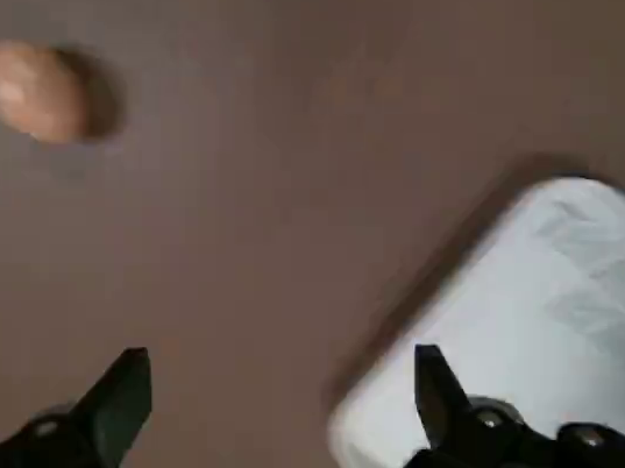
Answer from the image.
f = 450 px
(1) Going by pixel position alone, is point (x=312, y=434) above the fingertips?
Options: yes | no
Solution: no
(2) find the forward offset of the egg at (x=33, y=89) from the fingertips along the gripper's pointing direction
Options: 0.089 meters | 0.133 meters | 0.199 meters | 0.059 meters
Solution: 0.089 meters
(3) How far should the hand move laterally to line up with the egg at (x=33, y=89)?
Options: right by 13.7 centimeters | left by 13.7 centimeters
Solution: left by 13.7 centimeters
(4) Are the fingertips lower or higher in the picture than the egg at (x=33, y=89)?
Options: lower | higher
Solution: lower
